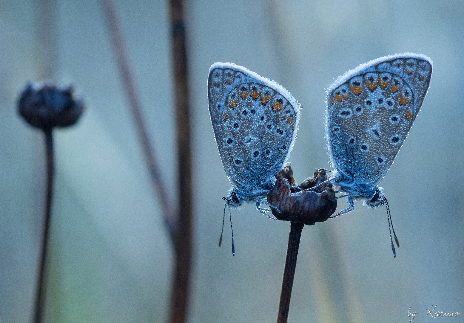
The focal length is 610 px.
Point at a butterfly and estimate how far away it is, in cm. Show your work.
Pixel: (373, 123)
Edges: (341, 214), (397, 54)
Span in the image = sqrt((397 - 341)**2 + (214 - 54)**2) = 170 px
Actual span ~ 2.2 cm
Depth = focal length * actual span / span in the image = 610 * 2.2 / 170 = 7.9 cm
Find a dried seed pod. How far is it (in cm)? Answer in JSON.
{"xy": [303, 198], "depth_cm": 6.3}
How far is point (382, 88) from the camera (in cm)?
7.7
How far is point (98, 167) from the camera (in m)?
0.107
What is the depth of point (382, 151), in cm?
7.9
